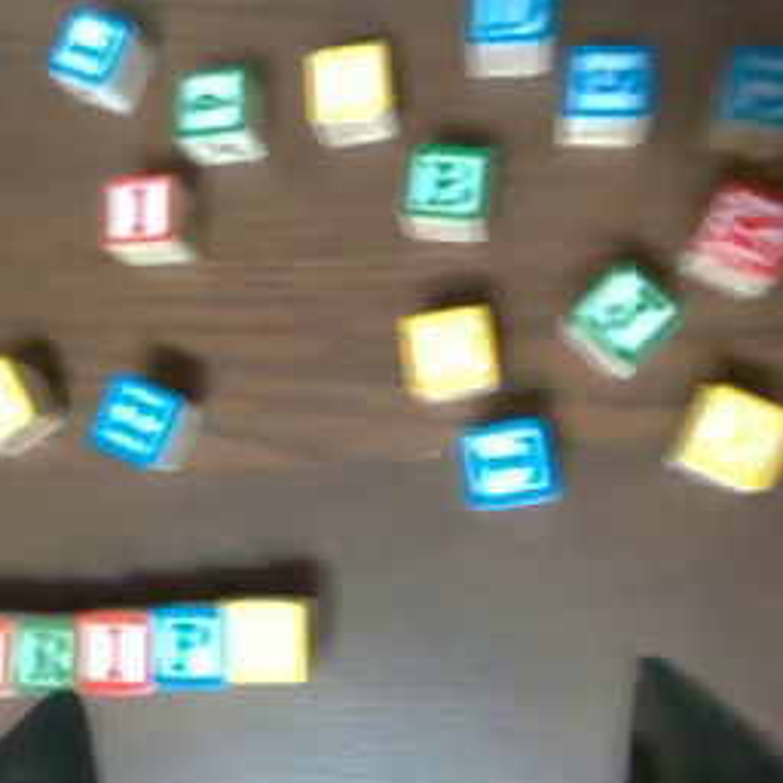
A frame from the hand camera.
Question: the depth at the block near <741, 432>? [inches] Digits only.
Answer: 14.0

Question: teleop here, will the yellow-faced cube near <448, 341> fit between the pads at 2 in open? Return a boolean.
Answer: true

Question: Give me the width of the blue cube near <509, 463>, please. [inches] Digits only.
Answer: 1.3

